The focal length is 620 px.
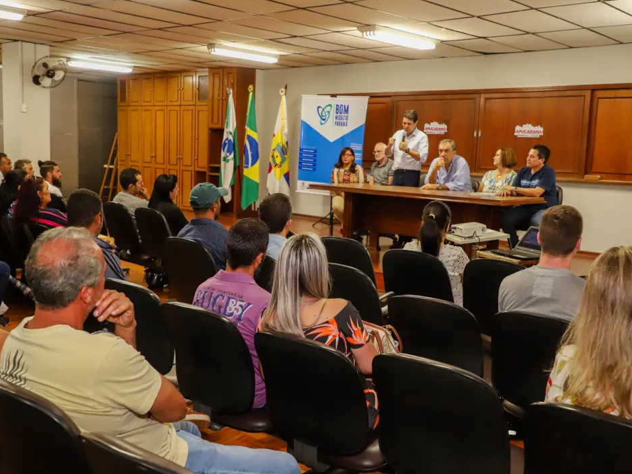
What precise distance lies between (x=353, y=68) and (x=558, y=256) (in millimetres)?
8403

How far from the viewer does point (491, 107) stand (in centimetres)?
902

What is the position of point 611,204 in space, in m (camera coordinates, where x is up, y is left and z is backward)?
(0.42, -3.88, -8.22)

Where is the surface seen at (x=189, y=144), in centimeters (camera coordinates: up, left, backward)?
(182, 249, -1220)

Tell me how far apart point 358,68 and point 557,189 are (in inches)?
180

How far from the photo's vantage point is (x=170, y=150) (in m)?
12.5

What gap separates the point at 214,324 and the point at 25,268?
721 millimetres

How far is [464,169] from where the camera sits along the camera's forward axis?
23.2 feet

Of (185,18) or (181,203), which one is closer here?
(185,18)

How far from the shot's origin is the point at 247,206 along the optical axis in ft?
36.9

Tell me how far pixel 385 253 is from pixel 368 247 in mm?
4105

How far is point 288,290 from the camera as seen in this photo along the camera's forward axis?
2.21 m

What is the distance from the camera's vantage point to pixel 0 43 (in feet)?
31.4

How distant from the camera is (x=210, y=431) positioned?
3023 mm

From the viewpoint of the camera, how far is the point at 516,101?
28.8 ft

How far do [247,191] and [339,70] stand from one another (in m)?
2.67

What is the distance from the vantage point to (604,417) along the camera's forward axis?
1357 mm

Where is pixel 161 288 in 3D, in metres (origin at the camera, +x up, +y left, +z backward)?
(-0.49, 1.46, -5.84)

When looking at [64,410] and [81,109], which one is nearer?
[64,410]

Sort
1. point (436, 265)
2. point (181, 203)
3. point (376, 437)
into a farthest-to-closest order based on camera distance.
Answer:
point (181, 203)
point (436, 265)
point (376, 437)

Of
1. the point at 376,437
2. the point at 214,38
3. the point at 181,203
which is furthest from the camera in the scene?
the point at 181,203

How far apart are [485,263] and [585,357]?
5.68 ft

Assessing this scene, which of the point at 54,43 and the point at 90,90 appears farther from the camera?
the point at 90,90
